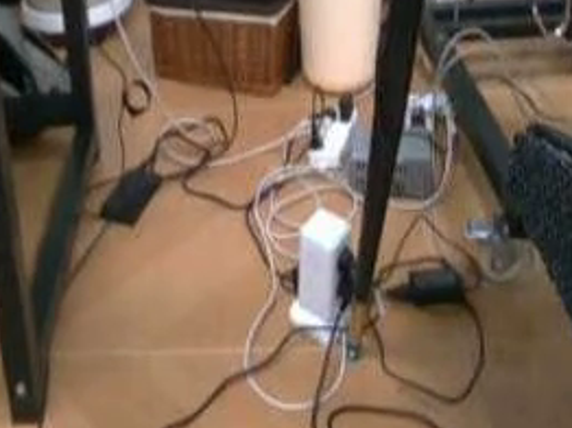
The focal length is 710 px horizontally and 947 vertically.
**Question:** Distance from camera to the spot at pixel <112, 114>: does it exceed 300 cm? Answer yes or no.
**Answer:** no

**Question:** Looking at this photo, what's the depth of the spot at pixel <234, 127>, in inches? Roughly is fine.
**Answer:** 76 in

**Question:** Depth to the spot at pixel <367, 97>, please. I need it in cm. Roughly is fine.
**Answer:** 206 cm

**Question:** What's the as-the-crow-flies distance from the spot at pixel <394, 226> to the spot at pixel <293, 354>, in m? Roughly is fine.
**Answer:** 0.39 m

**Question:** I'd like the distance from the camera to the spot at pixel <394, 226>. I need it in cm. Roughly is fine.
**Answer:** 160 cm

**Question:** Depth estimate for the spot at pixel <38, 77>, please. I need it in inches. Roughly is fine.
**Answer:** 72 in

